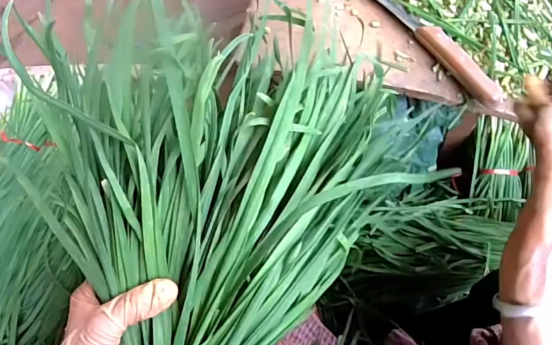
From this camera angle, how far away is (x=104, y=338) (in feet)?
0.846

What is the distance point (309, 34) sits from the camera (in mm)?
308

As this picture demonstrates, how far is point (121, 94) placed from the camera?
0.269 meters

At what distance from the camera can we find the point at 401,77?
463mm

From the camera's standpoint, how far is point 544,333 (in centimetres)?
22.2

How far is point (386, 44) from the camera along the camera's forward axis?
48.2cm

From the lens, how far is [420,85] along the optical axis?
1.508 ft

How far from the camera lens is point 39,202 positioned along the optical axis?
0.289 m

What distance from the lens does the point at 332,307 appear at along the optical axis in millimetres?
699
